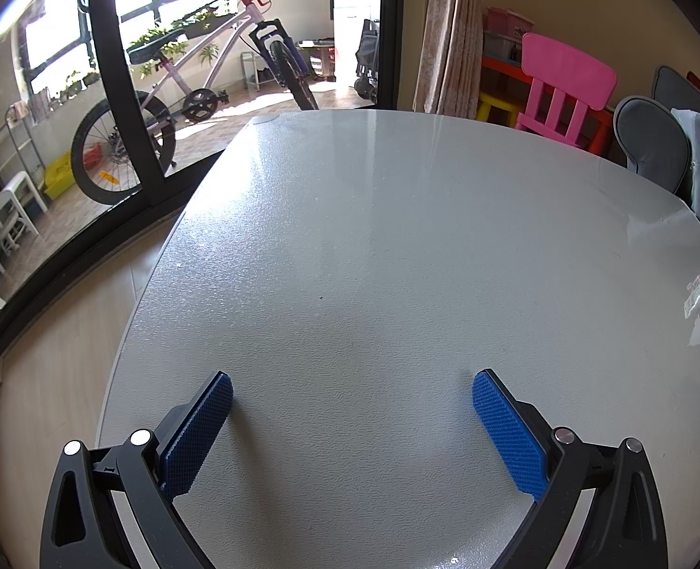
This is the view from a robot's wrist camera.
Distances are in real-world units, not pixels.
point x=515, y=261 distance from point x=437, y=176: 10 centimeters
pixel of the bicycle: x=185, y=99
